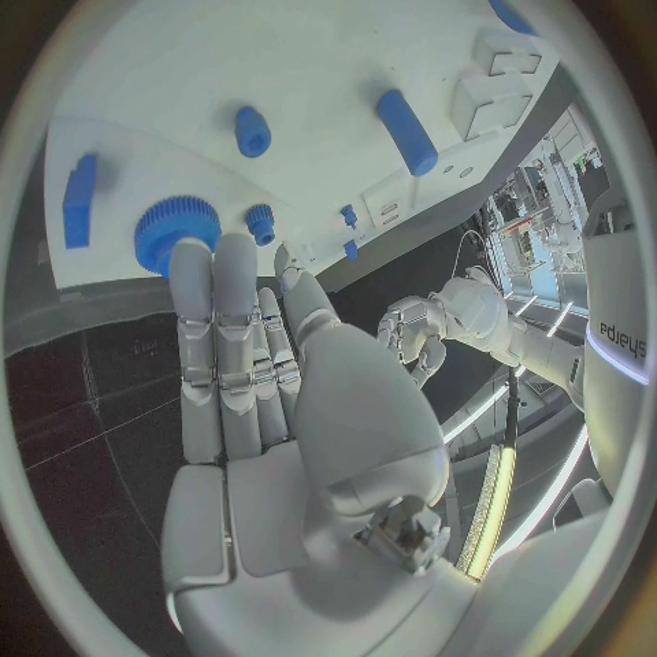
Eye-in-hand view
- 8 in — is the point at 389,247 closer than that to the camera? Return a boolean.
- False
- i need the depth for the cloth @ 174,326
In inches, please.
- I can't find the cloth in this picture.
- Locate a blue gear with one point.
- 174,230
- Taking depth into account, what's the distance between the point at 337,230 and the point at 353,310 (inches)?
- Taking depth into account, the point at 337,230 and the point at 353,310 are 35.2 in apart.
